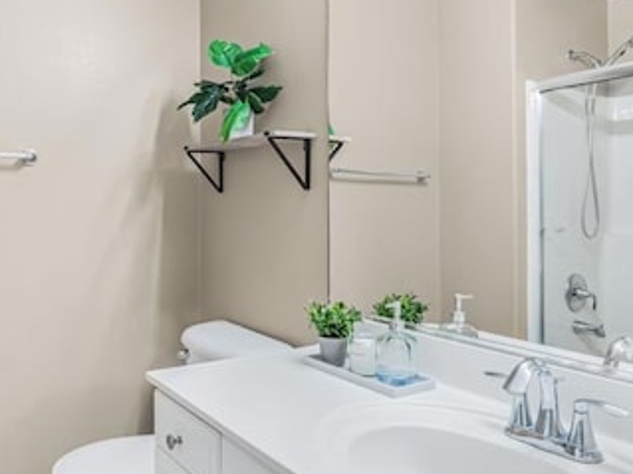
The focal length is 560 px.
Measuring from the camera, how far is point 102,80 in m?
1.89

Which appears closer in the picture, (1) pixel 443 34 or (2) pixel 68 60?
(1) pixel 443 34

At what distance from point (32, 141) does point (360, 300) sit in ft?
3.90

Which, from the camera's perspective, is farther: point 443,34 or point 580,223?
point 443,34

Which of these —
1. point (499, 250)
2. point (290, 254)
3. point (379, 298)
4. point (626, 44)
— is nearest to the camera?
point (626, 44)

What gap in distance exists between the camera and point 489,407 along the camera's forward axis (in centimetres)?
119

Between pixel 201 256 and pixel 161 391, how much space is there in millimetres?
998

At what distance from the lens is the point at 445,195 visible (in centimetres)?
134

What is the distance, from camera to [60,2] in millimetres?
1783

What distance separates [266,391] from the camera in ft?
3.96

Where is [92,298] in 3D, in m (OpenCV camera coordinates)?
(-0.81, 0.22, 1.91)

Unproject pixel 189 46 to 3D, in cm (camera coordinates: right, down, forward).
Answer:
(-50, -75, 211)

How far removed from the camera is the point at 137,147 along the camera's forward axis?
1.99 meters

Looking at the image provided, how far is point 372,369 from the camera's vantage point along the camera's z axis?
1314 millimetres

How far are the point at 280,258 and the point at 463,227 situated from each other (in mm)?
655

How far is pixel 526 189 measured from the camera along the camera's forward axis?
3.90 feet

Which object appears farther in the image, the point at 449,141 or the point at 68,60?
the point at 68,60

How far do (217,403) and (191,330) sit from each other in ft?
2.67

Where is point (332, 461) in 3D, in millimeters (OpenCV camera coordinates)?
(16, 348, 908)

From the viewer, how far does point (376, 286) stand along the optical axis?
1.50 m

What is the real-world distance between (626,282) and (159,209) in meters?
1.52

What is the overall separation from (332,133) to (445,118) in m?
0.36

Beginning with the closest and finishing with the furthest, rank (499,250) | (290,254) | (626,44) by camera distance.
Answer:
(626,44), (499,250), (290,254)
